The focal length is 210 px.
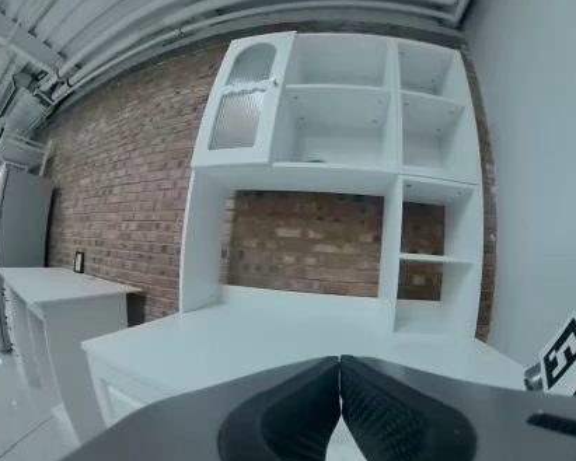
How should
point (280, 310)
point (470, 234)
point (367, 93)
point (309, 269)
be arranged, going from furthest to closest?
1. point (309, 269)
2. point (280, 310)
3. point (367, 93)
4. point (470, 234)

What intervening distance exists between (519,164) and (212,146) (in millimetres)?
1287

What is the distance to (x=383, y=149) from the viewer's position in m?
0.76

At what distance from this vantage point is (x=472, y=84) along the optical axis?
85.3cm

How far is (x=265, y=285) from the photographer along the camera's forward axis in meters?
0.97

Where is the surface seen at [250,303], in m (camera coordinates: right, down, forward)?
(-0.170, 0.308, 0.888)

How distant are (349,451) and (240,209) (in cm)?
99.9

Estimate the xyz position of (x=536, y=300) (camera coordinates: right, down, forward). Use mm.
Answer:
(933, 244, 428)

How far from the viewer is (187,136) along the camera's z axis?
3.980 ft

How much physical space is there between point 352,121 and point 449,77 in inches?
20.04

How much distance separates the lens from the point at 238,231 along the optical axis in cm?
104.0

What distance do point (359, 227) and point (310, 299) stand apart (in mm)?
381

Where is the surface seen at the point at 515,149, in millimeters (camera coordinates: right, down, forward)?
(1005, -433, 608)

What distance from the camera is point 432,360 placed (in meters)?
0.36

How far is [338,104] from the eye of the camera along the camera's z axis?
778 millimetres

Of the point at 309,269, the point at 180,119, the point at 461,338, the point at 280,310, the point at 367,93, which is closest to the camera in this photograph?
the point at 461,338

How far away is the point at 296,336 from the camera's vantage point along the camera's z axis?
0.55 meters

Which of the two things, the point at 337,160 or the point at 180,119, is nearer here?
the point at 337,160

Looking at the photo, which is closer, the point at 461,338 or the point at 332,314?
the point at 461,338

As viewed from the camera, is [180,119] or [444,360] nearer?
[444,360]

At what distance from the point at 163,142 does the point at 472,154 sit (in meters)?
1.59

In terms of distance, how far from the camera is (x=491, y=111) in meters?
0.76

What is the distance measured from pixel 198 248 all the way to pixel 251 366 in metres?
0.55
